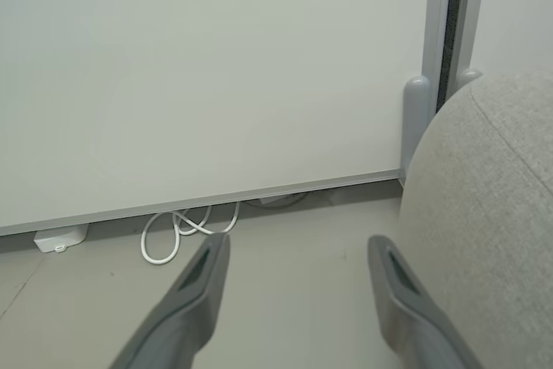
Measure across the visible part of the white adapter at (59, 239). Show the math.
Actual span ≈ 9.8 cm
Edge pixels: (35, 243), (85, 236)
Span in the image = √((85 - 35)² + (243 - 236)²) = 50 px
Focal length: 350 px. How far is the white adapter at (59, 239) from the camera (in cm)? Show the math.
Distance from the camera = focal length × actual span / span in the image = 350 × 9.8 / 50 = 68.6 cm
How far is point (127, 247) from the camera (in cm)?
69.8
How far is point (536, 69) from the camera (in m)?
0.247
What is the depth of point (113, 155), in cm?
58.4
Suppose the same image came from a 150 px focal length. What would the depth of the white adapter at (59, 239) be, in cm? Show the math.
Distance from the camera = focal length × actual span / span in the image = 150 × 9.8 / 50 = 29.4 cm
